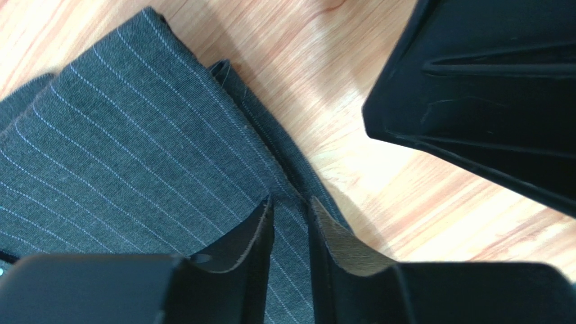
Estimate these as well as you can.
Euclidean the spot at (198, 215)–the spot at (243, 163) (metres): 0.037
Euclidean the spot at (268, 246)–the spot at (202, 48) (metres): 0.107
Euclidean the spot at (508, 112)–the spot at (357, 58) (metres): 0.093
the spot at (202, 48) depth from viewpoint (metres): 0.143
